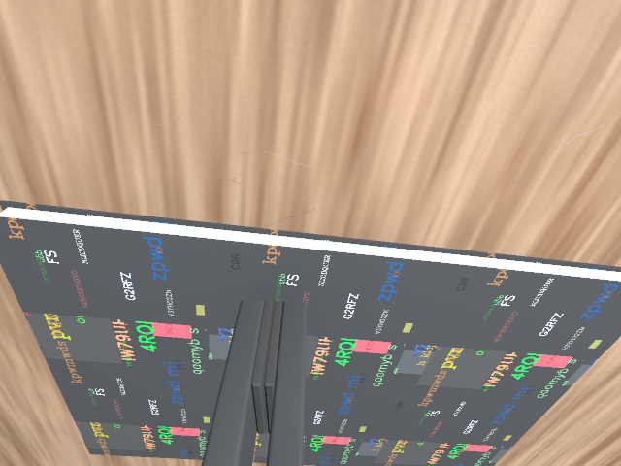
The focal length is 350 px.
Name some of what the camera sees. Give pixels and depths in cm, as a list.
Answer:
- book (373, 341): 12.9 cm

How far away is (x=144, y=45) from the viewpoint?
8.1 cm

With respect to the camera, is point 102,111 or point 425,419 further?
point 425,419

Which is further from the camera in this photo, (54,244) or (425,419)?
(425,419)

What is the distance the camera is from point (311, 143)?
0.10m

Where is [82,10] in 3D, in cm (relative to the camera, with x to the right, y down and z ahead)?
(-5.0, -4.9, 7.7)

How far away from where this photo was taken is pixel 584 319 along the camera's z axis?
12.3 cm

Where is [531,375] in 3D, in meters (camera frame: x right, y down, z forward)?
(0.089, 0.057, 0.142)

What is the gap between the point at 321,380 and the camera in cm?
14.3

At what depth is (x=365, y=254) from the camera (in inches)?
4.21

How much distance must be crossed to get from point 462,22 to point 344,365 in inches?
4.56

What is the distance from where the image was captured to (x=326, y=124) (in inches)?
3.64

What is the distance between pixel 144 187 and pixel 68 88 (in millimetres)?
29

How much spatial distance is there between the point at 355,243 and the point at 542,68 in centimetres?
6.6

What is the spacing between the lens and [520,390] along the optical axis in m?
0.15

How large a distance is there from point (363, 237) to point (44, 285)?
0.10 metres

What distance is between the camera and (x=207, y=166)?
9.9 cm

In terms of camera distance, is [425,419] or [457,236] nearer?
[457,236]
